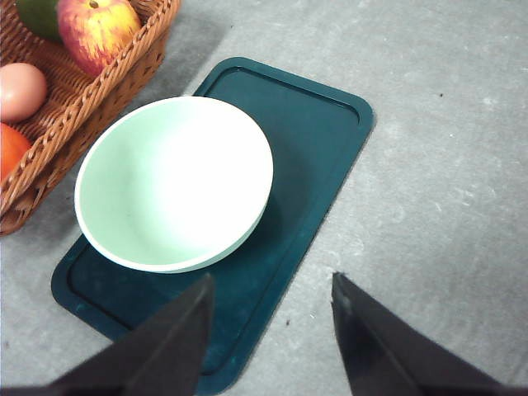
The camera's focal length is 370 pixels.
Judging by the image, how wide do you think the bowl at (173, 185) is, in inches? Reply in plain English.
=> The real width of the bowl at (173, 185) is roughly 5.1 inches.
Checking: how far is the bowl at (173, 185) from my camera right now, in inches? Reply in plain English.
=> The camera is separated from the bowl at (173, 185) by 11.9 inches.
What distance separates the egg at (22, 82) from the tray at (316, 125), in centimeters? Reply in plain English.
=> The actual distance between the egg at (22, 82) and the tray at (316, 125) is close to 25.8 centimeters.
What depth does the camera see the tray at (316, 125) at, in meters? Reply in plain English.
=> Seen from the camera, the tray at (316, 125) lies at a depth of 0.326 meters.
